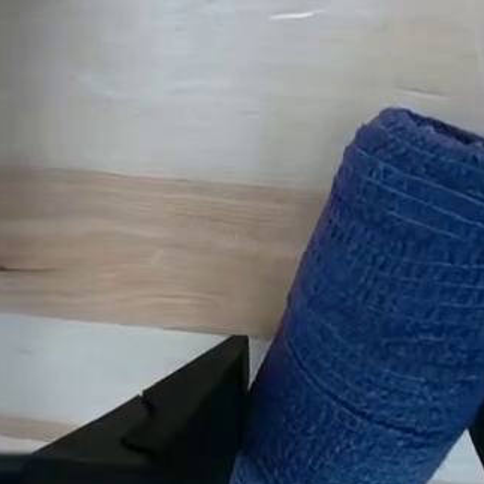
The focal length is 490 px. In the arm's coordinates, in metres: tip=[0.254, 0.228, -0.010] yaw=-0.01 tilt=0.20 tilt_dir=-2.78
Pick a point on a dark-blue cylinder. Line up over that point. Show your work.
Dark-blue cylinder: pixel (411, 313)
Where the gripper would land: (354, 355)
Offset right in the image: about 0.010 m
Offset up in the image: about 0.026 m
Image right, in the arm's axes = (cos(yaw), sin(yaw)) = (cos(-0.01), sin(-0.01)) = (1.000, -0.010)
Image up, in the arm's axes = (-sin(yaw), cos(yaw)) = (0.010, 1.000)
Move = offset right * image right + offset up * image up = 0.010 * (1.000, -0.010) + 0.026 * (0.010, 1.000) = (0.010, 0.026) m
Target = tip + move = (0.254, 0.228) + (0.010, 0.026) = (0.264, 0.254) m
Distance to move = sqrt(0.010^2 + 0.026^2) = 0.028 m
Lined up to begin with (within 0.02 m)? 0.028 >= 0.02, so no
